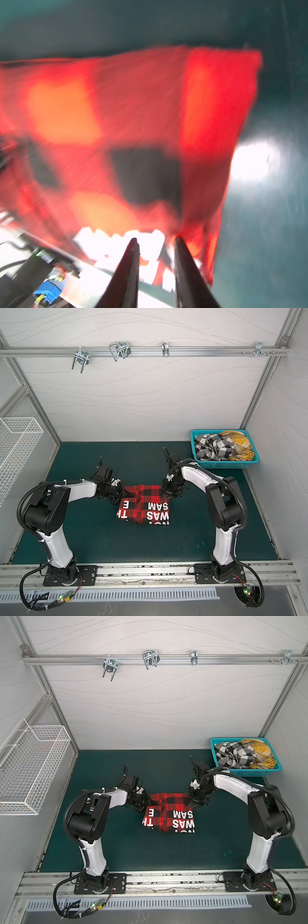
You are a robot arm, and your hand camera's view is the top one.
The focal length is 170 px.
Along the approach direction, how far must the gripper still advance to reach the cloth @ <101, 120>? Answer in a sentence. The along-axis distance from the fingertips to the cloth @ <101, 120> works out to 0.039 metres.
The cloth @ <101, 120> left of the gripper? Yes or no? Yes
